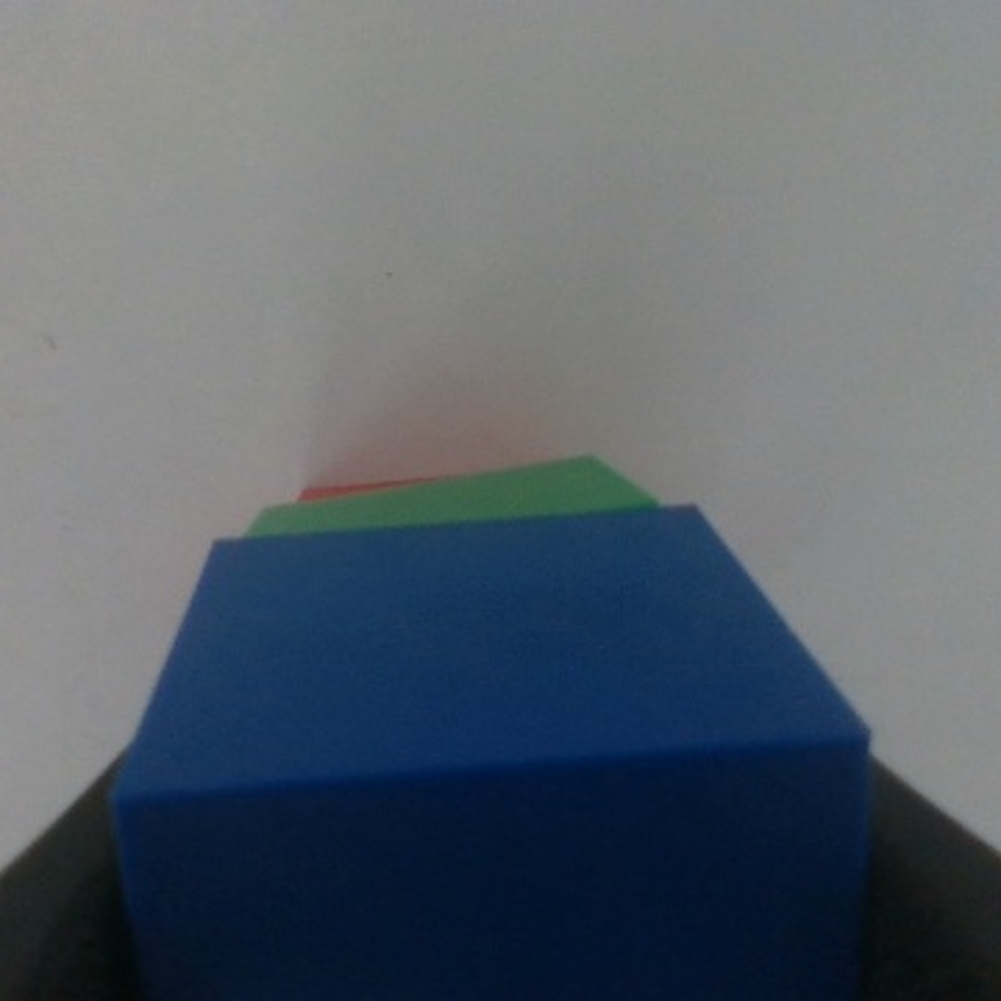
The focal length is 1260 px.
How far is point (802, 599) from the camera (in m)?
0.242
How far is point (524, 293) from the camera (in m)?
0.233
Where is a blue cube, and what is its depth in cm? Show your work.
Location: (493, 788)
Edge pixels: (129, 753), (866, 753)
Size in pixels = 866 - 129 = 737 px
Actual size: about 6.1 cm
Distance from the camera = focal length * actual size / size in pixels = 1260 * 6.1 / 737 = 10.4 cm
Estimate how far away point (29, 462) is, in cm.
23.4
